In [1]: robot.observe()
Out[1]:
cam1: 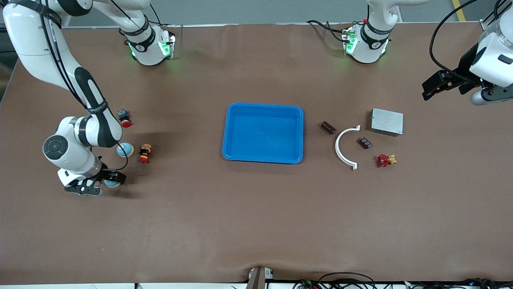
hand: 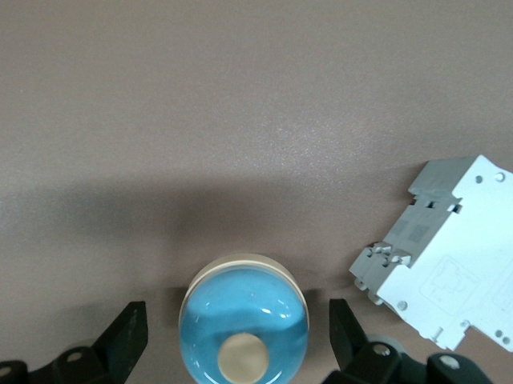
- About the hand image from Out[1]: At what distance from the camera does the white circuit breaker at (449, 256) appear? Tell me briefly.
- Around 12.7 cm.
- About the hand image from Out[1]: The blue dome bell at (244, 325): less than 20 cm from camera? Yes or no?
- yes
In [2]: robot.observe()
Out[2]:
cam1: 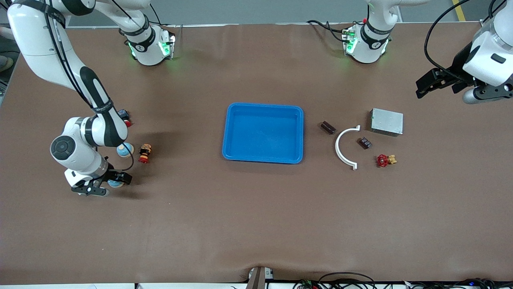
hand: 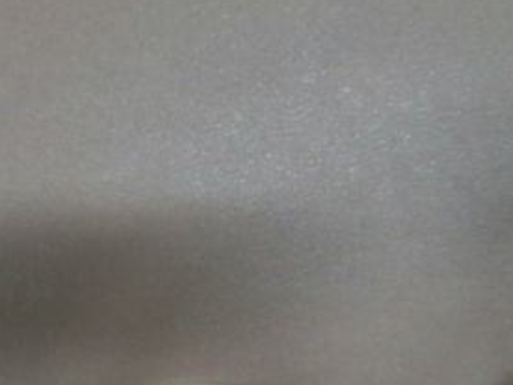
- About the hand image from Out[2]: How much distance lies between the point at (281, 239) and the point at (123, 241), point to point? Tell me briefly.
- 3.4 cm or so.
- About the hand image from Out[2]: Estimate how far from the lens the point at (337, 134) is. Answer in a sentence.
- Its depth is about 16.1 cm.
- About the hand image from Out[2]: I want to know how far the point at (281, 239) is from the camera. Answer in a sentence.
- The camera is 15.8 cm from the point at (281, 239).
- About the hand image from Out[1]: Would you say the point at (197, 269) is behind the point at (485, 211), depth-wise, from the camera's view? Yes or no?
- yes
